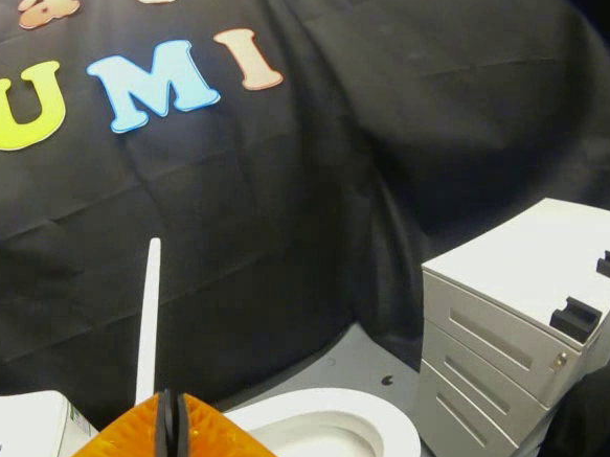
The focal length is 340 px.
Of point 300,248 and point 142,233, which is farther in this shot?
point 300,248

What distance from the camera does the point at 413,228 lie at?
1.215m

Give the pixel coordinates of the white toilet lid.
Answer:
[150, 324]

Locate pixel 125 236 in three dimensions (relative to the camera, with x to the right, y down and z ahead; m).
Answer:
(-0.510, 0.023, 0.882)

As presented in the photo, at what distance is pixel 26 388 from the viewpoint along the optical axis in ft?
2.234

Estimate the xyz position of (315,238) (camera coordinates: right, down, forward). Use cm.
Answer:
(3.9, 4.2, 125.4)

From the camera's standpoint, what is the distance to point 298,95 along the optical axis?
120.9 cm

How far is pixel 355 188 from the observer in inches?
51.30

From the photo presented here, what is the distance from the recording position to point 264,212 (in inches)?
44.34

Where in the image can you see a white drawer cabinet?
[520, 324]

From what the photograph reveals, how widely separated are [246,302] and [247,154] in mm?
561

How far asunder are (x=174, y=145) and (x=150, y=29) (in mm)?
524

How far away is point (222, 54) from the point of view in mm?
1048

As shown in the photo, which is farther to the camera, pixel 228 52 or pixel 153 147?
pixel 228 52

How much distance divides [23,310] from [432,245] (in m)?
1.358

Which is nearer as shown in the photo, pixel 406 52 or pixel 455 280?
pixel 455 280

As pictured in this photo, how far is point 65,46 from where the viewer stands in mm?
779

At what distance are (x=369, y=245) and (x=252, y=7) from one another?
1188 millimetres

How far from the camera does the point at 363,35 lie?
3.457 ft
